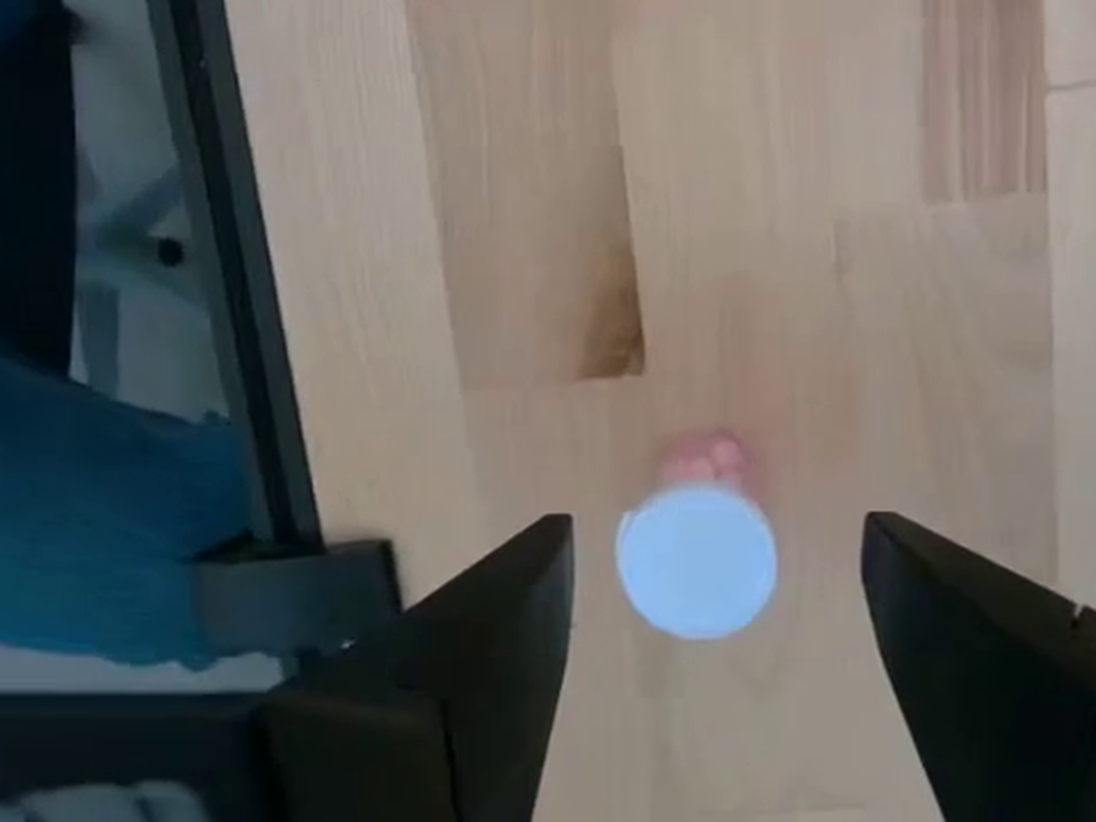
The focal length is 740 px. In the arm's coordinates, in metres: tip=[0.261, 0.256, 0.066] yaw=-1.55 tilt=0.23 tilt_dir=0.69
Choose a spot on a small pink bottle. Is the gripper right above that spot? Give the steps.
Small pink bottle: pixel (699, 560)
Going straight down, the gripper lands at: (721, 514)
Error right in the image ≈ -0.003 m
Error up in the image ≈ -0.008 m
Image right, in the arm's axes = (cos(yaw), sin(yaw)) = (cos(-1.55), sin(-1.55)) = (0.021, -1.000)
Image up, in the arm's axes = (-sin(yaw), cos(yaw)) = (1.000, 0.021)
Move = error right × image right + error up × image up = -0.003 × (0.021, -1.000) + (-0.008) × (1.000, 0.021) = (-0.008, 0.003) m
Target = tip + move = (0.261, 0.256) + (-0.008, 0.003) = (0.253, 0.259) m
Length of the move = √((-0.008)² + 0.003²) = 0.009 m
Lined up (within 0.02 m)? 0.009 < 0.02, so yes
